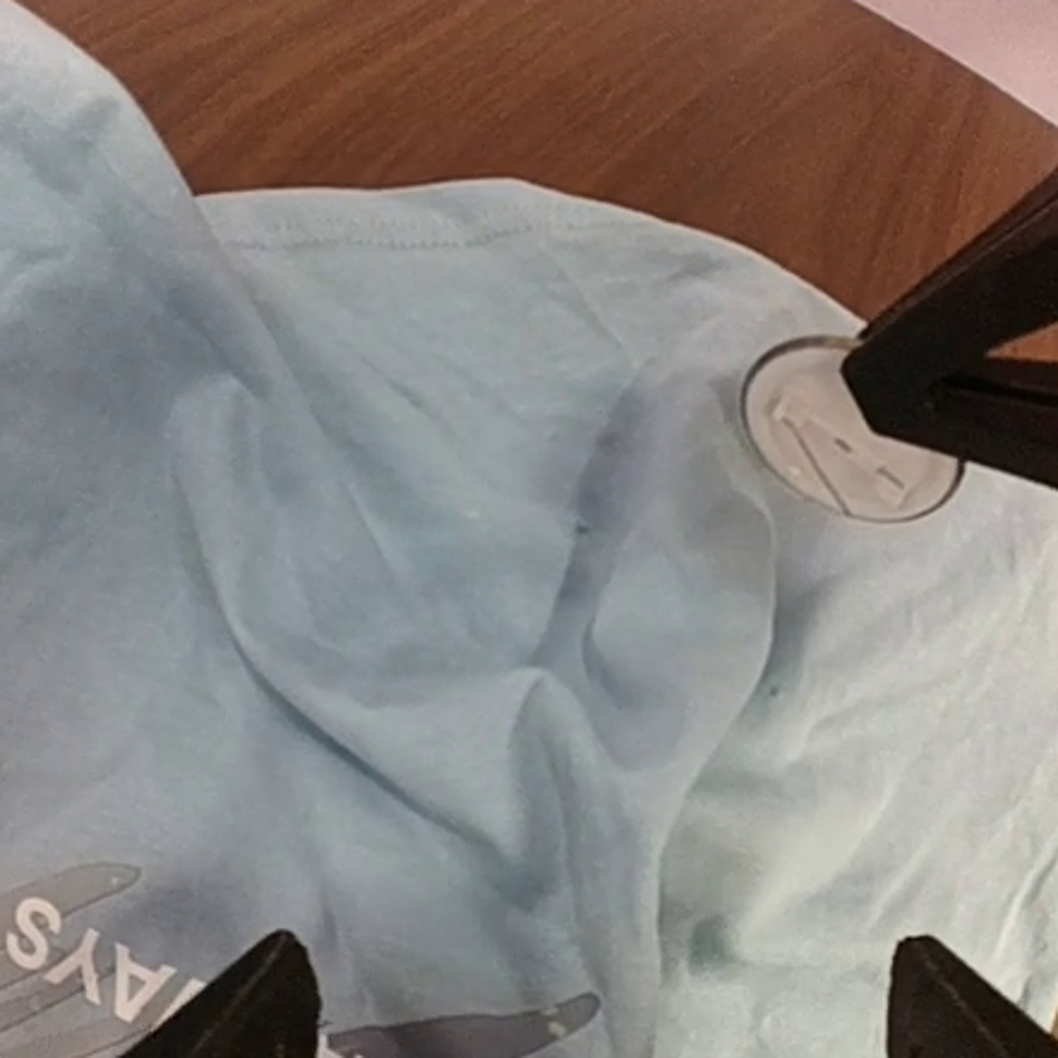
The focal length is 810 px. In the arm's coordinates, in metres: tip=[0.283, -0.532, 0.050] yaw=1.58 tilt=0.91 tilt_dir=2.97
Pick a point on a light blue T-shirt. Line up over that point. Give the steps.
Light blue T-shirt: at (315, 567)
Spot straight below the gripper: (553, 976)
Gap right in the image: about -0.046 m
Gap up in the image: about 0.066 m
Image right, in the arm's axes = (cos(yaw), sin(yaw)) = (cos(1.58), sin(1.58)) = (-0.009, 1.000)
Image up, in the arm's axes = (-sin(yaw), cos(yaw)) = (-1.000, -0.009)
Move = gap right * image right + gap up * image up = -0.046 * (-0.009, 1.000) + 0.066 * (-1.000, -0.009) = (-0.066, -0.047) m
Target = tip + move = (0.283, -0.532) + (-0.066, -0.047) = (0.217, -0.579) m
Length of the move = sqrt((-0.066)^2 + (-0.047)^2) = 0.081 m
Lined up before the move (within 0.02 m)? 0.081 >= 0.02, so no
